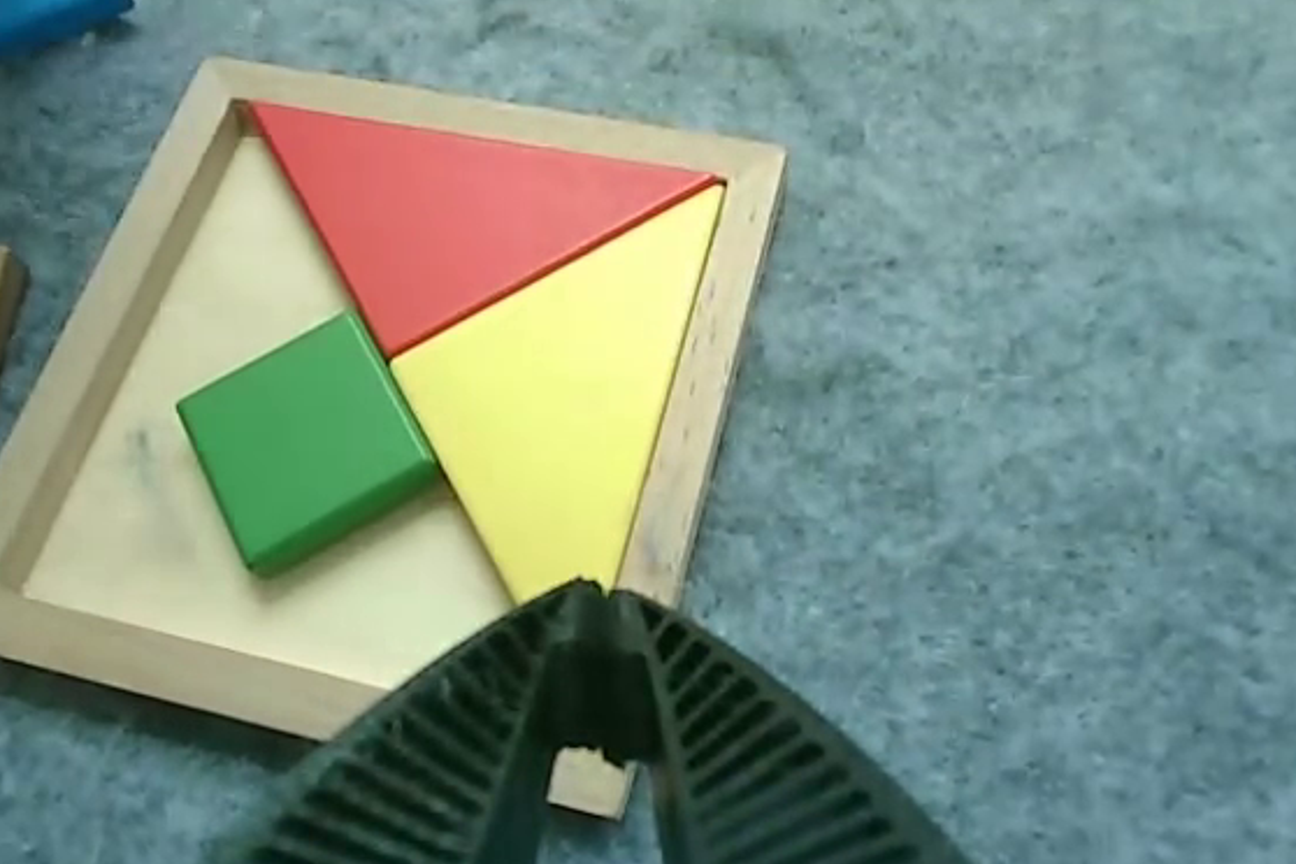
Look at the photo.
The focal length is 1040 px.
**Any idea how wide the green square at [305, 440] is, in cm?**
about 3.4 centimetres

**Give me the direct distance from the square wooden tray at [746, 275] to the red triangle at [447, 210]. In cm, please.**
about 5.7 centimetres

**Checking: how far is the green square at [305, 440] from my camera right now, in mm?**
about 175 millimetres

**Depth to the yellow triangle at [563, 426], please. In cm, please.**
about 17.4 centimetres

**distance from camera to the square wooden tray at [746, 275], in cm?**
about 18.3 centimetres

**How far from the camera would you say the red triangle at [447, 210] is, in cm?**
about 19.3 centimetres

